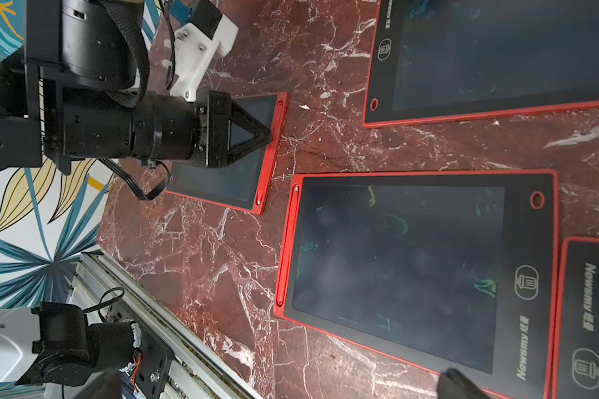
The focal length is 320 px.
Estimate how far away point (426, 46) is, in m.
0.283
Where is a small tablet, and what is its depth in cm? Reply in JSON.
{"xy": [418, 264], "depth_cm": 25.5}
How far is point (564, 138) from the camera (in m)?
0.214
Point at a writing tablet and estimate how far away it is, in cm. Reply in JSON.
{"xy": [565, 17], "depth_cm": 22.3}
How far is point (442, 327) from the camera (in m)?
0.236
